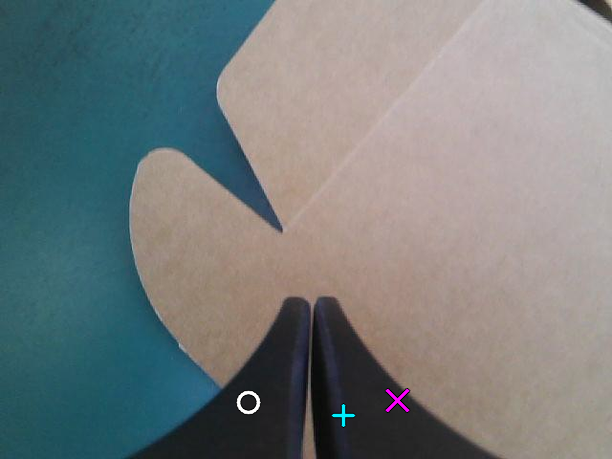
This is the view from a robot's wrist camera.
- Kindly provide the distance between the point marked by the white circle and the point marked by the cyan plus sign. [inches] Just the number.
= 0.6
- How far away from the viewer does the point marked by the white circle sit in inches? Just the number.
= 2.9
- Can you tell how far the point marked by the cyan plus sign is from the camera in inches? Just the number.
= 2.8
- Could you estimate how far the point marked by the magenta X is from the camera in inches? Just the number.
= 3.0
